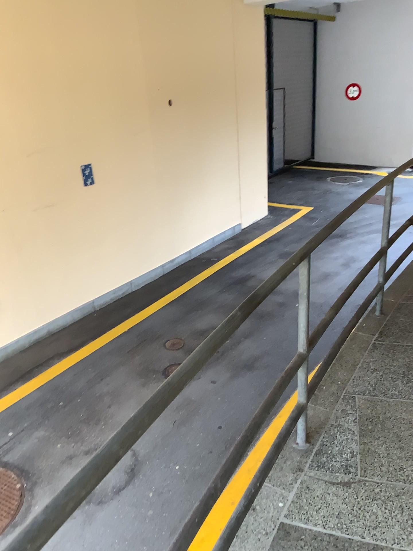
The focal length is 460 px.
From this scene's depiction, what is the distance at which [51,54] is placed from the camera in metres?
4.41

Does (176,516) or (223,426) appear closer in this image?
(176,516)

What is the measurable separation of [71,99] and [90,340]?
8.20 feet

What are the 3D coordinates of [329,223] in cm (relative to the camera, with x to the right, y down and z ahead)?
(53, -19, 195)

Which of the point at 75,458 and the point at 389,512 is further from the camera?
the point at 75,458

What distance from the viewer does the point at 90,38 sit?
185 inches

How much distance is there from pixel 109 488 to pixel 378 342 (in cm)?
195

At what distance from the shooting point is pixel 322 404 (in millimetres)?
2287

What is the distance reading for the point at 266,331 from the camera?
15.2 feet

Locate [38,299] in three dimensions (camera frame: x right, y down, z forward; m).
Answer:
(-1.76, 0.31, 4.83)

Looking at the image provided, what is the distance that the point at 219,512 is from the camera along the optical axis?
1.55m

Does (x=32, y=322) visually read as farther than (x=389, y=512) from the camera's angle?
Yes

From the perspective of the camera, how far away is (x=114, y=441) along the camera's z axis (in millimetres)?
803

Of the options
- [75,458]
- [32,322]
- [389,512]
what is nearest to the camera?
[389,512]

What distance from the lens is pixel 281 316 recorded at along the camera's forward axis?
16.2 feet

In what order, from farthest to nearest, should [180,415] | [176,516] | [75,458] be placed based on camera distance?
[180,415]
[75,458]
[176,516]

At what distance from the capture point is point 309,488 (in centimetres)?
183

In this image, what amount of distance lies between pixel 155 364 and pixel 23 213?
6.40 ft

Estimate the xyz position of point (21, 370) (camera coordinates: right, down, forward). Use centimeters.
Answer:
(-177, 97, 440)

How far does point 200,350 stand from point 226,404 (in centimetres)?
283

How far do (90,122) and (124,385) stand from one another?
278 centimetres

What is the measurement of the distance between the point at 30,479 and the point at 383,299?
2.75 metres

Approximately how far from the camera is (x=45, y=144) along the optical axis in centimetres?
454
